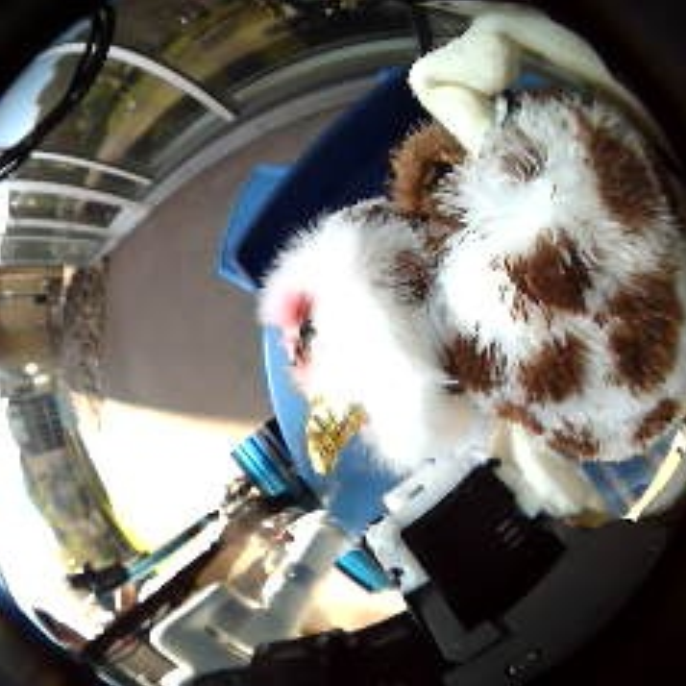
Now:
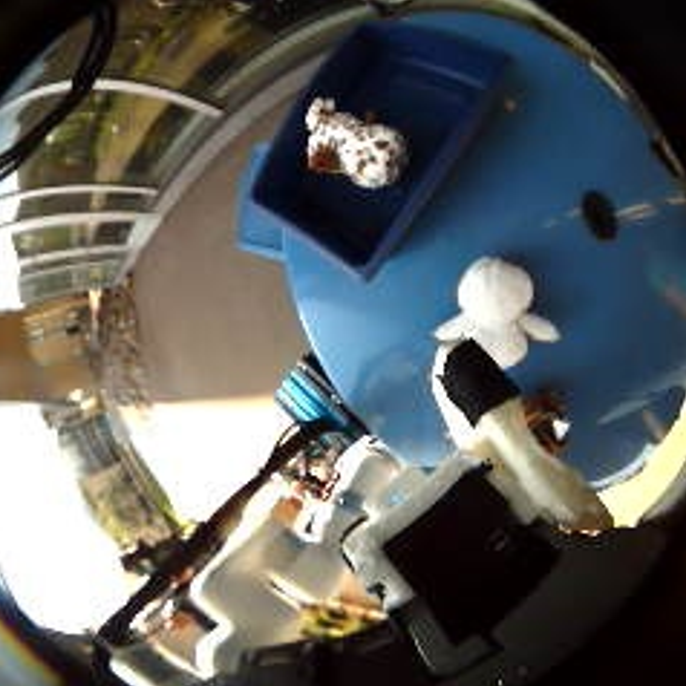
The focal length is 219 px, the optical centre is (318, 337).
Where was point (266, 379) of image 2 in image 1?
[223, 404]
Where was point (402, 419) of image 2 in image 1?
[360, 508]
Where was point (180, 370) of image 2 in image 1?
[137, 372]
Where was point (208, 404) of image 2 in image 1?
[161, 415]
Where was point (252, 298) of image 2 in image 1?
[223, 317]
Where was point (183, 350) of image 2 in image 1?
[143, 352]
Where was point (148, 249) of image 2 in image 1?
[129, 238]
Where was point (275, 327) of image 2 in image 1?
[241, 352]
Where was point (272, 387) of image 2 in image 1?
[228, 416]
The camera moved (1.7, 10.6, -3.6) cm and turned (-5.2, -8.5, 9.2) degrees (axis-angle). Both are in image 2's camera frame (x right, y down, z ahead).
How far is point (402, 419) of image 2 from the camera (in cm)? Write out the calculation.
Same point in image 1: (360, 508)
Lens distortion: too large to triangulate
Estimated depth ≈ 36.6 cm
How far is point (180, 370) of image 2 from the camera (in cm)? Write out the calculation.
Same point in image 1: (137, 372)
Lens distortion: too large to triangulate
Estimated depth ≈ 257.8 cm
